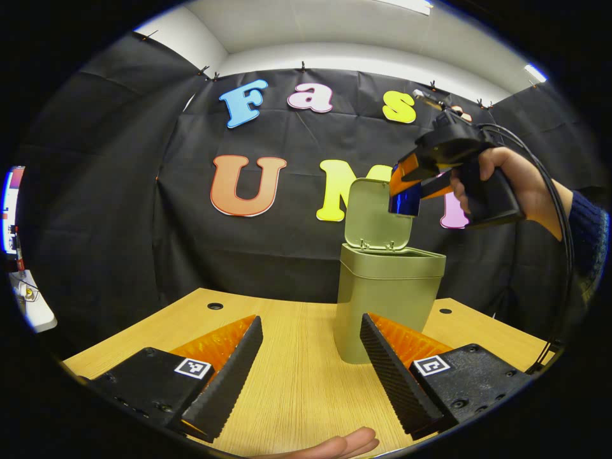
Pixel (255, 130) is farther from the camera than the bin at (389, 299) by 49 cm.
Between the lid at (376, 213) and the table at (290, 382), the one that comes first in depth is the table.
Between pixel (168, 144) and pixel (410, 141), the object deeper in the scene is pixel (410, 141).
